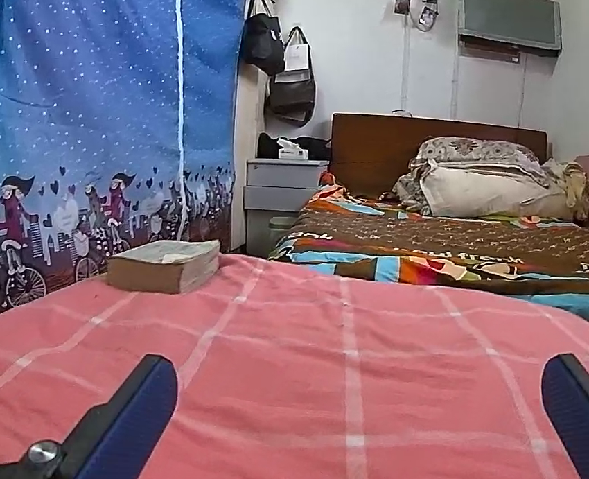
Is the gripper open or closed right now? The gripper is open, with its two fingers wide apart.
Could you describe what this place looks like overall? This looks like a bedroom, with a pink checked cloth filling the foreground and a thick, book-like block resting on it. Behind it is a bed with a dark wooden headboard, a colourful patterned cover and piled pillows or bedding. On the left hangs blue fabric printed with cyclists and hearts, and dark bags hang on the wall beside it.
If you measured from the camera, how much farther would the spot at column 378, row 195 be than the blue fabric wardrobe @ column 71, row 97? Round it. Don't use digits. One hundred seventy-one centimetres.
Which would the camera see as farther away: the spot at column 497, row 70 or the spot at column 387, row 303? The spot at column 497, row 70.
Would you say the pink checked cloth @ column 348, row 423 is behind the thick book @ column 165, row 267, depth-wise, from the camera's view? No.
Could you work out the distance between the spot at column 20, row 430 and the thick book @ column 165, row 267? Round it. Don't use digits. Twenty-five centimetres.
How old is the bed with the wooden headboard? I can't tell the bed's age from a photo.
